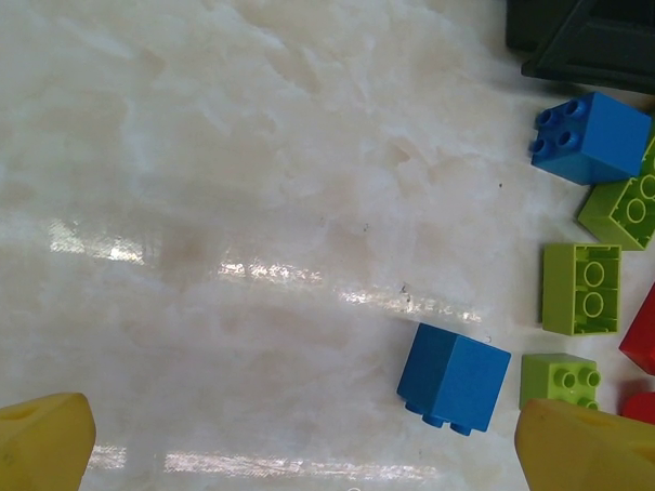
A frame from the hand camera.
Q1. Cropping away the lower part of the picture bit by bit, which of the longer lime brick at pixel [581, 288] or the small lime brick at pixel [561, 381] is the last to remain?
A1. The longer lime brick

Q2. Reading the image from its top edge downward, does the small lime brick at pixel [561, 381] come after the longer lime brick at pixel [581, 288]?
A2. Yes

